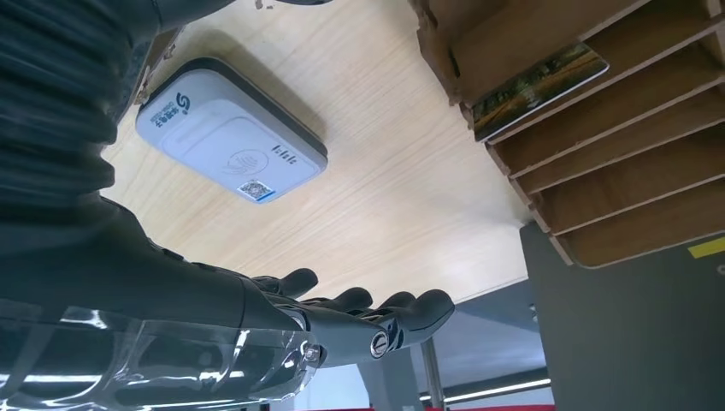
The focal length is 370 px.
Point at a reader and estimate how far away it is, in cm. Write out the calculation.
Position in the image: (230, 141)
Edges: (161, 84), (297, 186)
Apparent size = sqrt((297 - 161)^2 + (186 - 84)^2) = 170 px
Physical size ≈ 12.2 cm
Distance = focal length * physical size / apparent size = 370 * 12.2 / 170 = 26.6 cm
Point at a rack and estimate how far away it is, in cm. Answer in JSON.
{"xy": [616, 112], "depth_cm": 17.6}
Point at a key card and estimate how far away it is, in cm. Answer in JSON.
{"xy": [538, 90], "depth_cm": 14.8}
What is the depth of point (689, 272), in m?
0.276
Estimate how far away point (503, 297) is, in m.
3.113
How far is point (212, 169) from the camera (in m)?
0.285
